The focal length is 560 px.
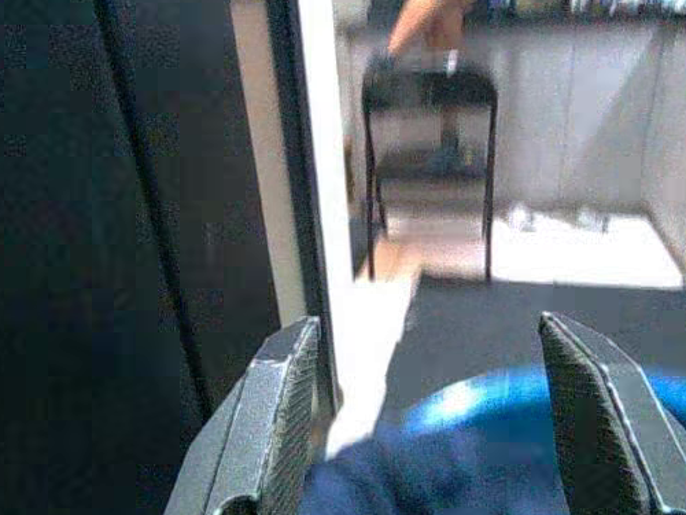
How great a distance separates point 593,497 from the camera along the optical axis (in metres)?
0.08

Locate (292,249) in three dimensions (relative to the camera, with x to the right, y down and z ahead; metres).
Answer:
(-0.096, -0.015, 1.070)

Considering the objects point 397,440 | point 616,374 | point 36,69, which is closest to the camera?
point 616,374

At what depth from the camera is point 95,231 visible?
0.21 metres

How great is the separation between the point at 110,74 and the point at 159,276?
8.5cm

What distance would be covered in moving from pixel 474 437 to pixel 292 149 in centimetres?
81.8

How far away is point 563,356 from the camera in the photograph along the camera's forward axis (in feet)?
0.30

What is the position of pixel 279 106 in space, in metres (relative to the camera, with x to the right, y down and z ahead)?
(-0.111, -0.261, 0.982)

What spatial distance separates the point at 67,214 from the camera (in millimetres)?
198

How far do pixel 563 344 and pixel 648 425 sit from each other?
0.90 inches

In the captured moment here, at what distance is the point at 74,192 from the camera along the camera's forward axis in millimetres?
200

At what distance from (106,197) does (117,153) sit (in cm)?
1.8

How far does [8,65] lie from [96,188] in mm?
51

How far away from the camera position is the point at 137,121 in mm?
230

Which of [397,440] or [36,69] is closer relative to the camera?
[36,69]

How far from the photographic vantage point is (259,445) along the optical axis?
0.238 ft

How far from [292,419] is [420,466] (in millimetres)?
197

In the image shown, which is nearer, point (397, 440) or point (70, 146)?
point (70, 146)

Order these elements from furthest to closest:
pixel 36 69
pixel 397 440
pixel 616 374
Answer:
1. pixel 397 440
2. pixel 36 69
3. pixel 616 374

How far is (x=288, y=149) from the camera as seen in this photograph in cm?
101.8

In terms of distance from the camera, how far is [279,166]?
3.305ft

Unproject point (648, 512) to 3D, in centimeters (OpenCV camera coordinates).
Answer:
(3.7, 3.1, 6.6)

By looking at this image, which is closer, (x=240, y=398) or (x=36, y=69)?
(x=240, y=398)
